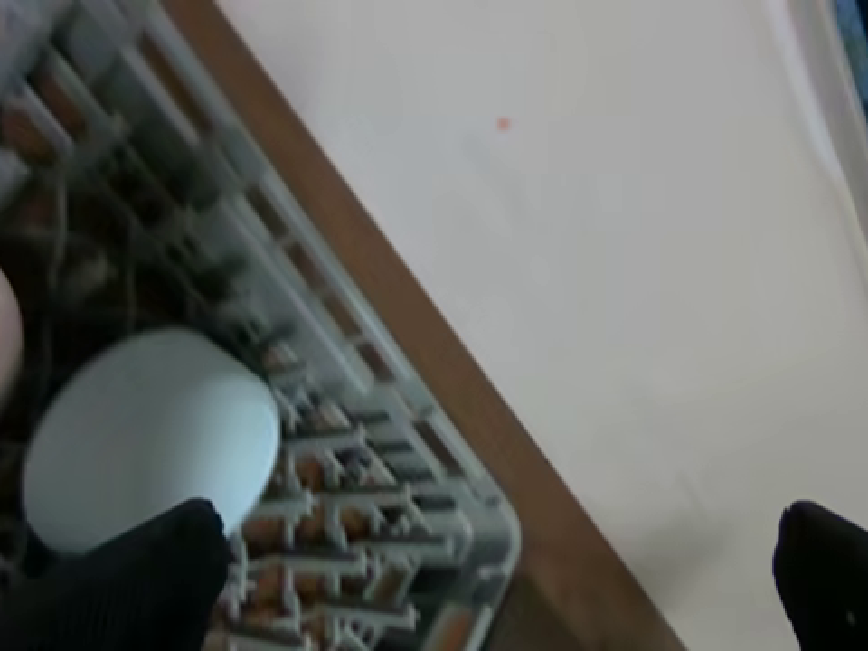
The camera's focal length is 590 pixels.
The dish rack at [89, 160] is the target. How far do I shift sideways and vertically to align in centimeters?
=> 22.0 to the left and 1.4 up
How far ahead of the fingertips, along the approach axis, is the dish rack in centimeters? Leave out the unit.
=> 25.3
